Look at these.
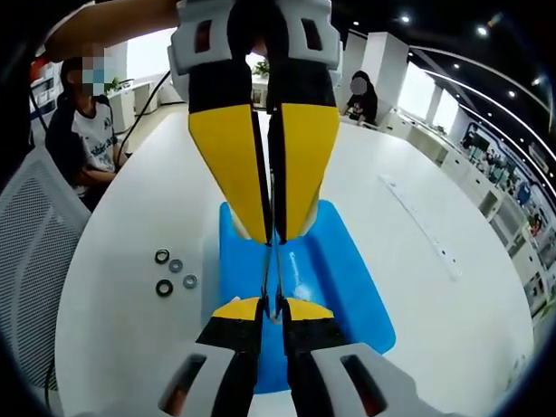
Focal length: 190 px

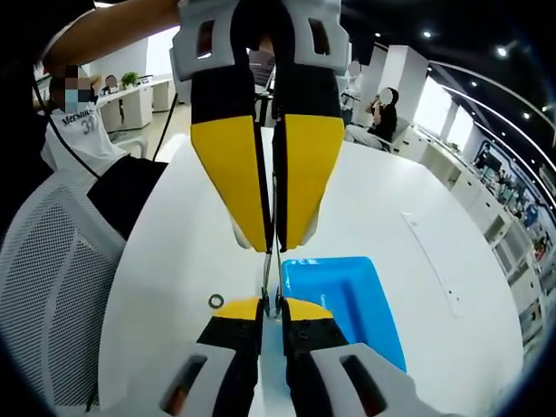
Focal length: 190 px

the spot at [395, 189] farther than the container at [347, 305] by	28.5 cm
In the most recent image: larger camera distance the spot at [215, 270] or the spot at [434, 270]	The spot at [434, 270]
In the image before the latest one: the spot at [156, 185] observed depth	26.6 cm
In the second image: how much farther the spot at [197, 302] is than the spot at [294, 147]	13.4 cm
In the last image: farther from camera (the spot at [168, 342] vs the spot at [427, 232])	The spot at [427, 232]
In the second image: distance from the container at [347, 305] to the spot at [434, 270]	24.7 cm
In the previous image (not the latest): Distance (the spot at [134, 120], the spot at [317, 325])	396.9 cm
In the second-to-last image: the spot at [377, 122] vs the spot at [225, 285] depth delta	177.4 cm
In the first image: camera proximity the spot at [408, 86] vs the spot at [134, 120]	The spot at [134, 120]
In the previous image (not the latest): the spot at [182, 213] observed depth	23.2 cm
